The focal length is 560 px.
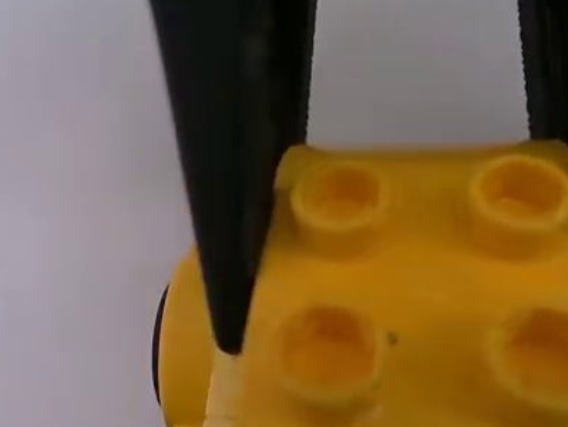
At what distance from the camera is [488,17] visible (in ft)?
0.603

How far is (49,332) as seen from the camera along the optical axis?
126 mm

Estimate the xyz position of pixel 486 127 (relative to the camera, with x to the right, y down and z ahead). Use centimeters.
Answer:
(5.5, -2.4, 15.2)

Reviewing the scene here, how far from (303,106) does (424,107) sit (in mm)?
83

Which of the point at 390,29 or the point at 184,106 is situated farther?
the point at 390,29

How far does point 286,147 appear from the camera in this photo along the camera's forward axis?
72 millimetres

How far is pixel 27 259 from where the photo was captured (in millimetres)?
140

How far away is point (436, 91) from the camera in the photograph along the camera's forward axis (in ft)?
0.536

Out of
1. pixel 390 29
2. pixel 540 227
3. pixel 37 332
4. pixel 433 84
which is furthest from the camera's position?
pixel 390 29

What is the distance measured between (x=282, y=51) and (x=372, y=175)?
0.099ft

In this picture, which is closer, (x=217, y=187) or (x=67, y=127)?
(x=217, y=187)

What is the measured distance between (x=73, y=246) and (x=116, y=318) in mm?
26

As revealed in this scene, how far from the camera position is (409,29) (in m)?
0.185

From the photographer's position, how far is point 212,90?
5.1 cm

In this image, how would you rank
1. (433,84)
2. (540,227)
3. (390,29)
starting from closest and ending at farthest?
(540,227), (433,84), (390,29)

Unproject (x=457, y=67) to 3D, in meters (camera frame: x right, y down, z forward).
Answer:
(0.053, -0.044, 0.169)

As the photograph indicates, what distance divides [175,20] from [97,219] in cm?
10.5

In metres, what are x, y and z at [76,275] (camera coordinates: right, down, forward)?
(-0.050, 0.015, 0.135)

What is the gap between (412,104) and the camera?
0.161m

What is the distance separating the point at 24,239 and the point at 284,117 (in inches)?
3.87

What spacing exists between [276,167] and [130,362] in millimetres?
74

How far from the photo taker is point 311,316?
0.049 metres
